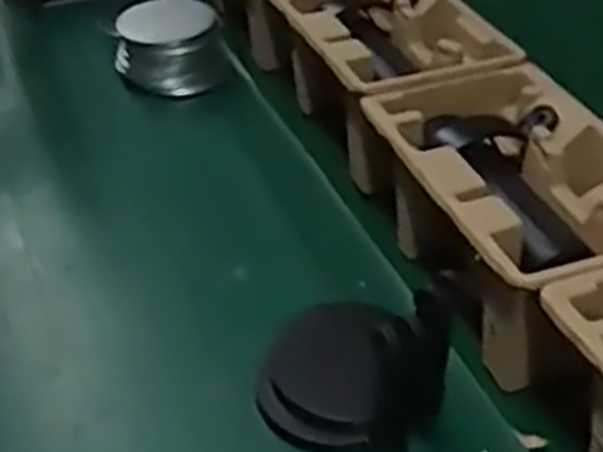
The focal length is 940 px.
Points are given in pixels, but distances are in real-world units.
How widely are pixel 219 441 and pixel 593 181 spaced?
1.005ft

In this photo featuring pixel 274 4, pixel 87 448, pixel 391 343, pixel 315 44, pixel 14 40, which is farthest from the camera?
pixel 14 40

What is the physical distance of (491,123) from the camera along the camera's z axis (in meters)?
0.67

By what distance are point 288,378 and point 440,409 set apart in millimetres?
93

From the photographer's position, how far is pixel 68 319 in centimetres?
65.3

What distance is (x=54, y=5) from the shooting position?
3.437 ft

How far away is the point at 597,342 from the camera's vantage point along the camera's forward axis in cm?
50.1

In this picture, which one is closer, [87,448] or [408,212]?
[87,448]

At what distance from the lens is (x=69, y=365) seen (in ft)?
2.04

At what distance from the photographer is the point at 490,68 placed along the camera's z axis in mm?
715

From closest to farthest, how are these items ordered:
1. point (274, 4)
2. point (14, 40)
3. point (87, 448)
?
point (87, 448), point (274, 4), point (14, 40)

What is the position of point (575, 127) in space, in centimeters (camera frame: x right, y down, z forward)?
(19.6, -7.1, 68.2)

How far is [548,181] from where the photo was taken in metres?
0.66

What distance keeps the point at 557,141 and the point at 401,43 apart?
21.1 cm

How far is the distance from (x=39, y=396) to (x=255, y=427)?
0.14m

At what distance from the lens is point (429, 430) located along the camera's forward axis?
1.888 ft

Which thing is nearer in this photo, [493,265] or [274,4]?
[493,265]

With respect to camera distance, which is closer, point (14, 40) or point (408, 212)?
point (408, 212)

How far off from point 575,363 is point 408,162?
0.542 ft

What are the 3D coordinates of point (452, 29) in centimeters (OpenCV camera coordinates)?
(12.8, -16.6, 79.5)

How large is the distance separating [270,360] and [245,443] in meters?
0.06

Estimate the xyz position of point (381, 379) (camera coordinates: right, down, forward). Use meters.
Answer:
(0.044, 0.086, 0.539)

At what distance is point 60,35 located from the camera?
3.443ft
